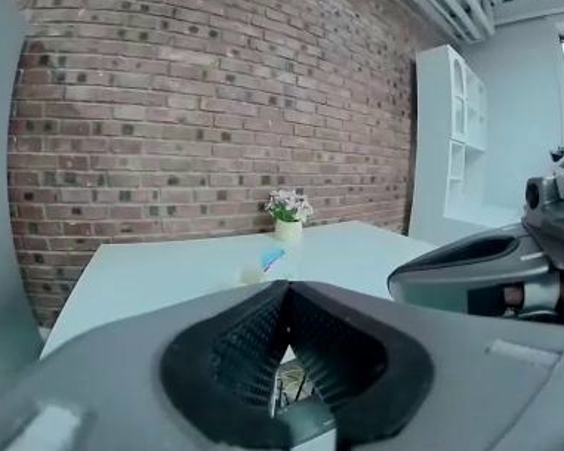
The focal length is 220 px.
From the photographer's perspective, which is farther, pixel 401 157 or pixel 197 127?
pixel 401 157

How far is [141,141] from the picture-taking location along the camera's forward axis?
65.2 centimetres

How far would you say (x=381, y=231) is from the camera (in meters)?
1.053

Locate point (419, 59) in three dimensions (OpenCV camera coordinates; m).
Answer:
(0.983, -1.107, 1.128)

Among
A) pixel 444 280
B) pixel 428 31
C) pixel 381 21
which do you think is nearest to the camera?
pixel 444 280

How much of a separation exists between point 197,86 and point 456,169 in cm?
161.0

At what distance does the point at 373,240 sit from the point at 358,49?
1.039 m

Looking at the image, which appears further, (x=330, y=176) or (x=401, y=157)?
(x=401, y=157)

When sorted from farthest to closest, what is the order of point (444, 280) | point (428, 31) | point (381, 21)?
point (428, 31) → point (381, 21) → point (444, 280)

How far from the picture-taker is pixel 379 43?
1.023 metres

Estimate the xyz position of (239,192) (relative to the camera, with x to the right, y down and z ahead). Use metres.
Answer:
(-0.173, -0.128, 0.883)

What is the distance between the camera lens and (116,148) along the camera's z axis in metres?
0.619

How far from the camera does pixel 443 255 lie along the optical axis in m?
0.140

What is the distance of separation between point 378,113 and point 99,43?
4.580ft

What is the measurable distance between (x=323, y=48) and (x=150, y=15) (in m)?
0.794

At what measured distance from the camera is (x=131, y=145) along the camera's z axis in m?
0.640

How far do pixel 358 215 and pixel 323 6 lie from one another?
117.7cm

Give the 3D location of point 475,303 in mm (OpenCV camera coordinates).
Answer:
(110, 51, 107)

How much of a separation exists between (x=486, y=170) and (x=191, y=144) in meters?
2.448

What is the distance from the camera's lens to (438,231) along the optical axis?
4.264ft

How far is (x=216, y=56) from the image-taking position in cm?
66.8

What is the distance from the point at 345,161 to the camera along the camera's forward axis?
43.92 inches

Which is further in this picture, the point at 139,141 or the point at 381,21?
the point at 381,21
